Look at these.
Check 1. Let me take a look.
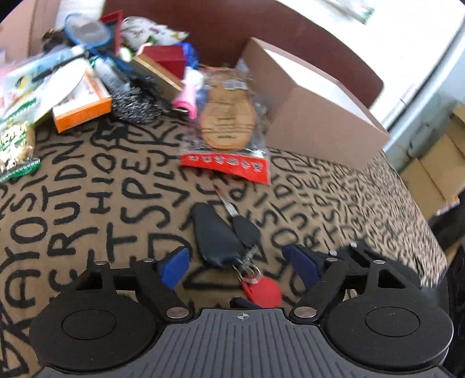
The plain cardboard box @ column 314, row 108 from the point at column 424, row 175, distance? 1.215 metres
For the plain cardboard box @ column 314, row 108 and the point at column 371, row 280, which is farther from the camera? the plain cardboard box @ column 314, row 108
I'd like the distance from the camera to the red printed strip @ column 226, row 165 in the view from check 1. 0.236 metres
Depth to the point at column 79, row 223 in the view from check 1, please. 0.139 metres
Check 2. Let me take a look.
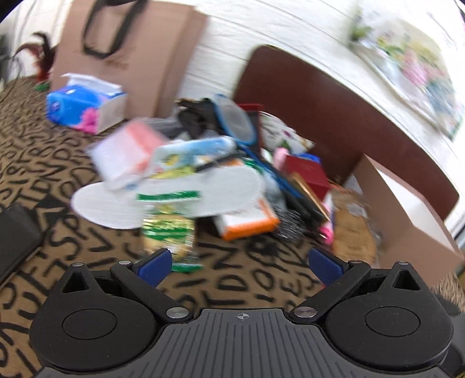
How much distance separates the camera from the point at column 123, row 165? 0.220 metres
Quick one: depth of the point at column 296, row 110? 0.438 metres
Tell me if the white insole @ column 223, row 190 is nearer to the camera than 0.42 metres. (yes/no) yes
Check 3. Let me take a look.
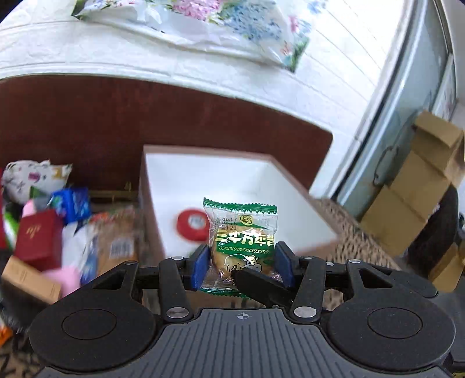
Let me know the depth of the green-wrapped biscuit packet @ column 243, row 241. 0.133 metres
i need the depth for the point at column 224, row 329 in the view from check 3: 0.054 metres
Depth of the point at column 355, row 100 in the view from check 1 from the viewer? 0.469 metres
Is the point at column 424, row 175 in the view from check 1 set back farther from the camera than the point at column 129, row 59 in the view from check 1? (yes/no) yes
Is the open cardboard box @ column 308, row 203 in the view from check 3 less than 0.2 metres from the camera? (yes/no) no
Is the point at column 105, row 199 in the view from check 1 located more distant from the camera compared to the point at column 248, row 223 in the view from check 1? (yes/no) no
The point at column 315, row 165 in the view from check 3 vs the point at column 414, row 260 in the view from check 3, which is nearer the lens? the point at column 315, row 165 in the view from check 3
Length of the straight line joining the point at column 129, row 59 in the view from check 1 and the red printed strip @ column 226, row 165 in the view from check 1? 0.242 metres
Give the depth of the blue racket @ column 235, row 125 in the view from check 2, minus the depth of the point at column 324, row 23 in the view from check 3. -0.072 metres
